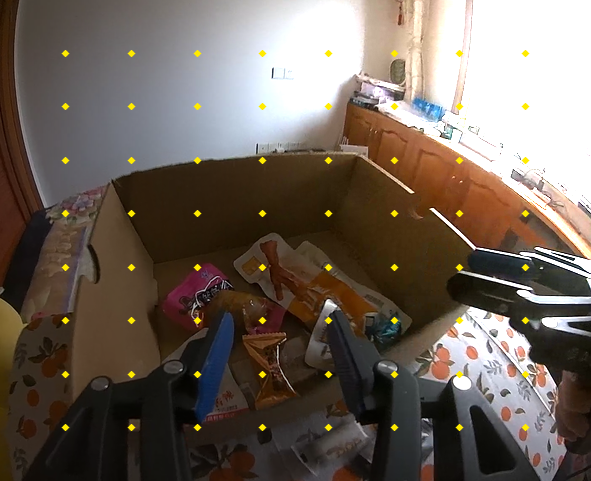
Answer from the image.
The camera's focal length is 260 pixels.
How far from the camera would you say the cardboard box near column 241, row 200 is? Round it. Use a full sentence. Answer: Along the camera's viewing axis, the cardboard box near column 241, row 200 is 29cm out.
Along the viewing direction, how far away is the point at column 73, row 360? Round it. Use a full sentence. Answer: The point at column 73, row 360 is at a depth of 8cm.
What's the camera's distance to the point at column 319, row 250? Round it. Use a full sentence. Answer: The z-distance from the camera to the point at column 319, row 250 is 33cm.
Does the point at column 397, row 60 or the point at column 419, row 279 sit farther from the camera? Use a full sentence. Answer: When the point at column 397, row 60 and the point at column 419, row 279 are compared by camera distance, the farther is the point at column 397, row 60.
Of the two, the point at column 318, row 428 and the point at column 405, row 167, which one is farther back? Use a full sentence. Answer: Given the point at column 318, row 428 and the point at column 405, row 167, the farther one from the lens is the point at column 405, row 167.
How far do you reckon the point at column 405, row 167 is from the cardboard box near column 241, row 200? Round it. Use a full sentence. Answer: From the point at column 405, row 167 to the cardboard box near column 241, row 200 it is 157cm.
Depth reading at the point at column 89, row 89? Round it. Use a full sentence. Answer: The distance from the camera to the point at column 89, row 89 is 104cm.
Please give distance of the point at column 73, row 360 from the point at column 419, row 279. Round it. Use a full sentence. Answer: The distance of the point at column 73, row 360 from the point at column 419, row 279 is about 30cm.
